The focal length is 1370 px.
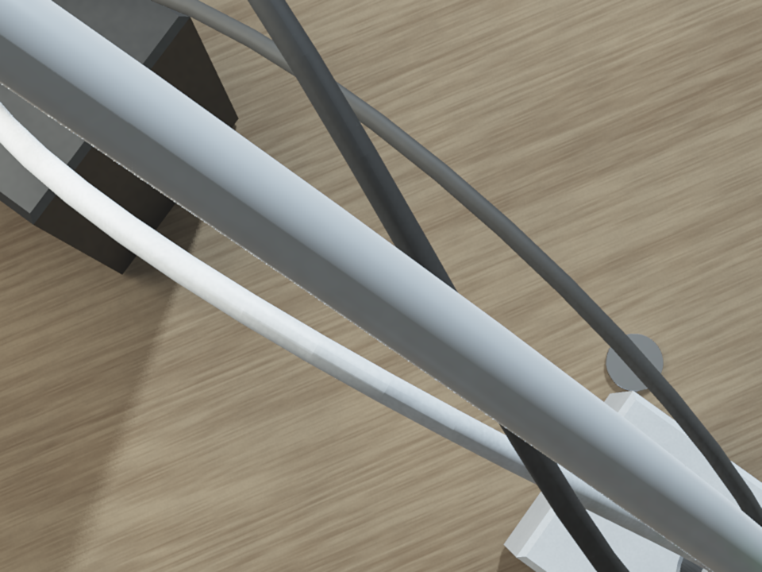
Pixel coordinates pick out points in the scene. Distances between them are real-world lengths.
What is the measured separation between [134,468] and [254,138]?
4.88 inches

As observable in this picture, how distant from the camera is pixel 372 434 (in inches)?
18.96

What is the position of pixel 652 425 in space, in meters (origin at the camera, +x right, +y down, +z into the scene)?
(0.086, 0.044, 0.433)

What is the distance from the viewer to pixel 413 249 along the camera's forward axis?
0.647 ft

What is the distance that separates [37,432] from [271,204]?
346mm

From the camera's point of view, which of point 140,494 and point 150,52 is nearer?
point 150,52

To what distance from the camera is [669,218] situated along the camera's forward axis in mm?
489

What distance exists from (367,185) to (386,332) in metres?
0.03

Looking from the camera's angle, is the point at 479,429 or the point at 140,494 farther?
the point at 140,494

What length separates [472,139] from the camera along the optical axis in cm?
49.2

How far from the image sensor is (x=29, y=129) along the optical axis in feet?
1.19

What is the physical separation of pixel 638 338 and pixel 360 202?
0.11 m

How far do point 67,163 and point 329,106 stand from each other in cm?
18.3

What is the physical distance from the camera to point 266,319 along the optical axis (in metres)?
0.22

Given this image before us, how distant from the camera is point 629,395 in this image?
437mm

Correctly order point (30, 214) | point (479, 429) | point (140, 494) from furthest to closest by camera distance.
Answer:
point (140, 494), point (30, 214), point (479, 429)

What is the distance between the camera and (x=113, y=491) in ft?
1.57

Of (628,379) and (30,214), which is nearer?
(30,214)

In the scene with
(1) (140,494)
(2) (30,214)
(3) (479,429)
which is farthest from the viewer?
(1) (140,494)

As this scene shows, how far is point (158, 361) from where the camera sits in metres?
0.48

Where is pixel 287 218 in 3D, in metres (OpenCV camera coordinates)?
(-0.011, -0.008, 0.159)

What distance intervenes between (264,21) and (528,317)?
0.30m

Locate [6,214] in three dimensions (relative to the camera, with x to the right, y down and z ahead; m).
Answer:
(-0.133, -0.026, 0.489)
